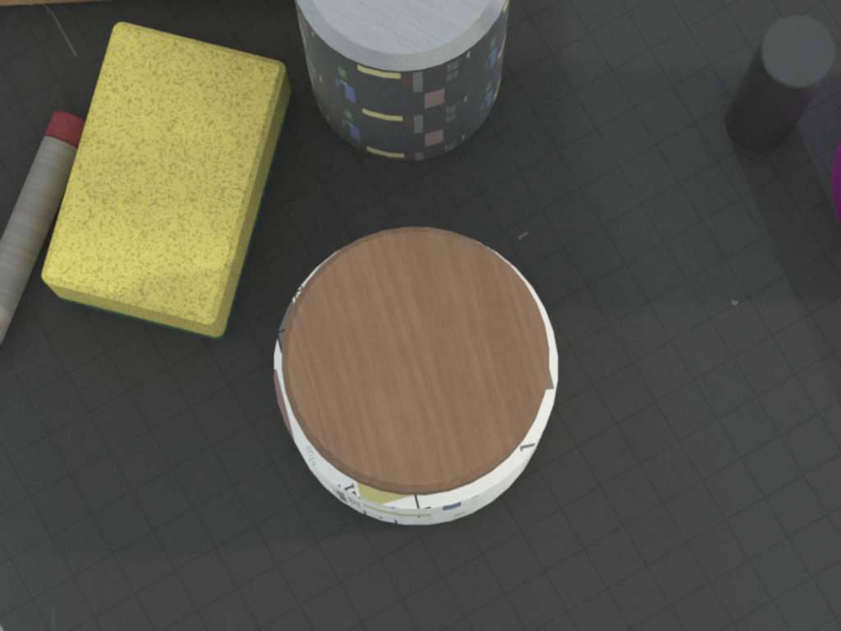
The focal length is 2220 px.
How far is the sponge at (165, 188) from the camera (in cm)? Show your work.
True size ≈ 9.5 cm
Endpoints: (130, 317), (206, 43)
Size in pixels = √((206 - 130)² + (317 - 43)²) = 284 px
Distance = focal length × true size / size in pixels = 2220 × 9.5 / 284 = 74.3 cm
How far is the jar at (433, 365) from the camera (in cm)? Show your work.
True size ≈ 8.6 cm
Endpoints: (296, 443), (541, 304)
Size in pixels = √((541 - 296)² + (443 - 304)²) = 282 px
Distance = focal length × true size / size in pixels = 2220 × 8.6 / 282 = 67.7 cm
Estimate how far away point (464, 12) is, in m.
0.65
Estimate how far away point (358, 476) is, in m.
0.66
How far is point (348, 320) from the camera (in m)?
0.66
